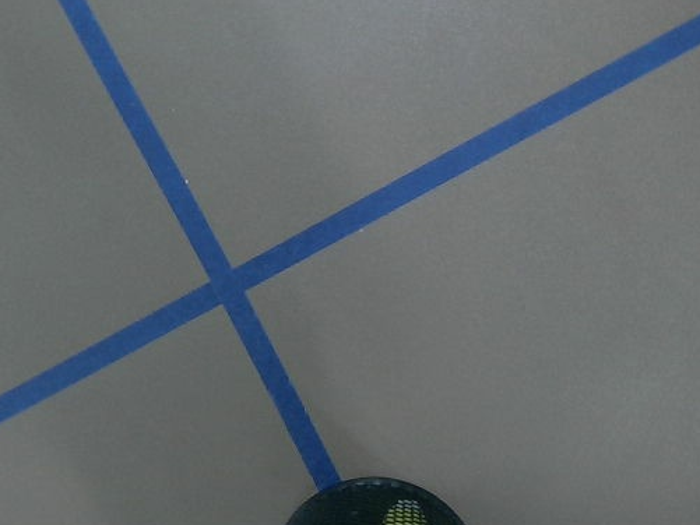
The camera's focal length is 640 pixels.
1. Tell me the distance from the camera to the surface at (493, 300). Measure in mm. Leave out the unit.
245
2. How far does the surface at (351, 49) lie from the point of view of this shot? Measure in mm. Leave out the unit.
251
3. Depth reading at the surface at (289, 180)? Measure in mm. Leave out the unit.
252
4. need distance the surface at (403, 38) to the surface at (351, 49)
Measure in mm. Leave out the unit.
20
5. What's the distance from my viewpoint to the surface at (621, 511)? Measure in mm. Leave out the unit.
240
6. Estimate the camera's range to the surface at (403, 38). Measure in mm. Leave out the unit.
249
